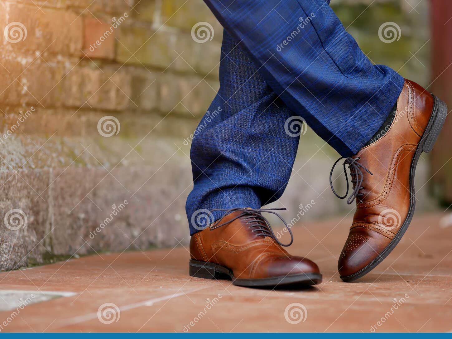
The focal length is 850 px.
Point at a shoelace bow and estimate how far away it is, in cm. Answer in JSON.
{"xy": [255, 221], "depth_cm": 109.4}
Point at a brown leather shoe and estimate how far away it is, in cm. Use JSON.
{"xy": [389, 180], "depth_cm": 111.8}
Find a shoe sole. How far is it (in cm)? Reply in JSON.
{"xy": [421, 147], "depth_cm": 114.5}
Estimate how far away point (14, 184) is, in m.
1.227
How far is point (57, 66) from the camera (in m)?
1.344
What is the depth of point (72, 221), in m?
1.359
